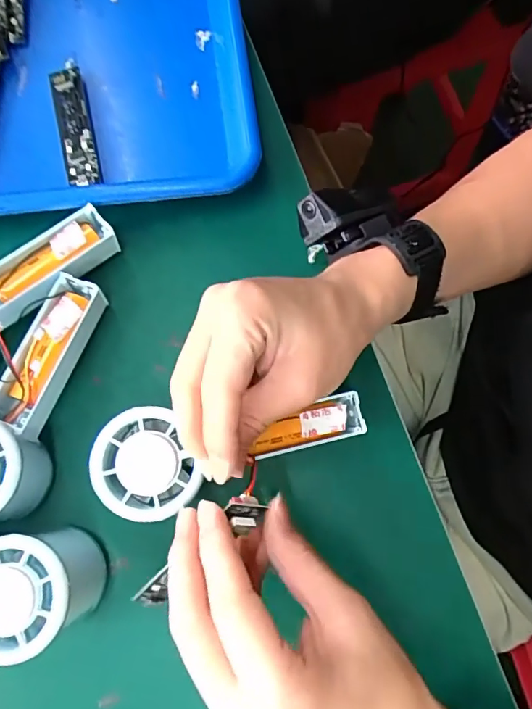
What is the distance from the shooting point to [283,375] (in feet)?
0.778

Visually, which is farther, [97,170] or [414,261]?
[97,170]

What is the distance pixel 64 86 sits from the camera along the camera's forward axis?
0.340m

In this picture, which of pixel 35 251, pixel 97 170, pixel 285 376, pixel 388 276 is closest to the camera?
pixel 285 376

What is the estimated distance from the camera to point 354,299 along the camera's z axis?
0.825ft

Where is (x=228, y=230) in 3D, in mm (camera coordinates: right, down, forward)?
(-25, -85, 335)

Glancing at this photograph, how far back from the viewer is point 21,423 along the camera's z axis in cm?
27.5

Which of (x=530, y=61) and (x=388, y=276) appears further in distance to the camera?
(x=530, y=61)

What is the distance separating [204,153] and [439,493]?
14.36 inches

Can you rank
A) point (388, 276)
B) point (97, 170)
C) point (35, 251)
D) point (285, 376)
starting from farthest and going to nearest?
point (97, 170)
point (35, 251)
point (388, 276)
point (285, 376)

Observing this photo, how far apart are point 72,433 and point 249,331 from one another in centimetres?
15.9

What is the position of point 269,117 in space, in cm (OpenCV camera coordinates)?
(0.3, -16.6, 34.5)

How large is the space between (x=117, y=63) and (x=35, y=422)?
26.3cm

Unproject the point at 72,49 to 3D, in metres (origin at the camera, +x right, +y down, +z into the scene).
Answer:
(-0.140, -0.222, 0.357)

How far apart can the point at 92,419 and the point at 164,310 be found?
85 mm

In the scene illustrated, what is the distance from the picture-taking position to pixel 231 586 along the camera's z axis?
0.195 m

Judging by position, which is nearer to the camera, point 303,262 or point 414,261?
point 414,261

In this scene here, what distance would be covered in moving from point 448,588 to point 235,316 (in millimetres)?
224

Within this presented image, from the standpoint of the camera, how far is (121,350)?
32.3 centimetres

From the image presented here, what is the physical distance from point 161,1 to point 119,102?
0.301ft

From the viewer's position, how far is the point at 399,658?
0.210 meters

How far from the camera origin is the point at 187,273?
335 mm

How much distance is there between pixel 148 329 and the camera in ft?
1.071
